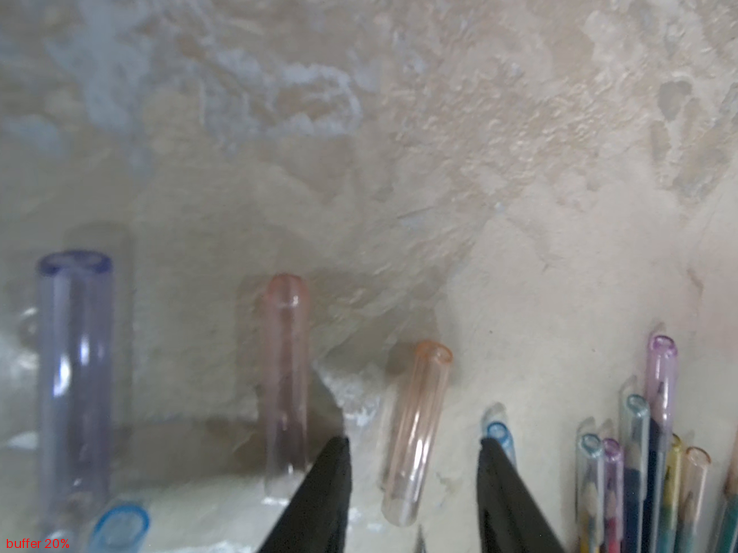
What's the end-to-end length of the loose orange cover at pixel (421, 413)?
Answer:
2.1 inches
